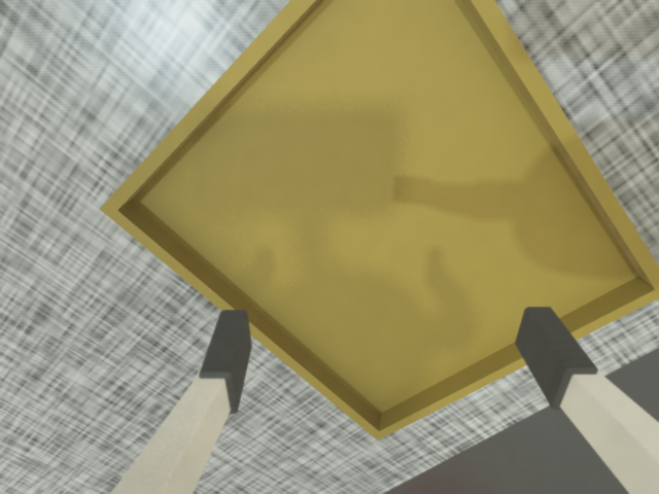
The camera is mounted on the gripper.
The camera's distance to the spot at 489,449 is greater than its distance to the tray at 388,204 by 135 cm.
From the lens, the spot at 618,83 is about 18 cm away.
Taking depth into account, the spot at 76,201 and the tray at 388,204 are 17 cm apart.
In camera coordinates, the spot at 199,192 has a depth of 22 cm.
The distance between the lens and the spot at 76,201 is 23 cm.
distance from the spot at 199,192 to the spot at 635,302 is roughly 24 cm
In this image, the depth of the spot at 350,89 is roughly 19 cm.
